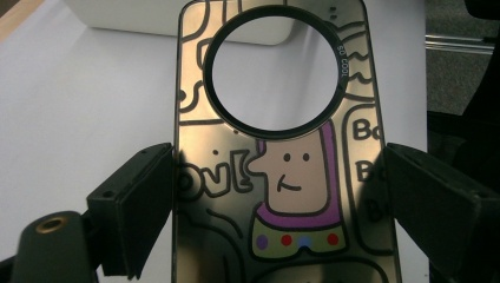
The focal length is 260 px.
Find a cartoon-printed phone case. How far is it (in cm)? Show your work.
Pixel: (283, 218)
Edge pixels: (176, 141), (382, 141)
Size in the image = 382 - 176 = 206 px
Physical size ≈ 7.1 cm
Distance = focal length · physical size / size in the image = 260 · 7.1 / 206 = 9.0 cm
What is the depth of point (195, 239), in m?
0.08
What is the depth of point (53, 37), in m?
0.33
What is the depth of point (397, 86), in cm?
21.6
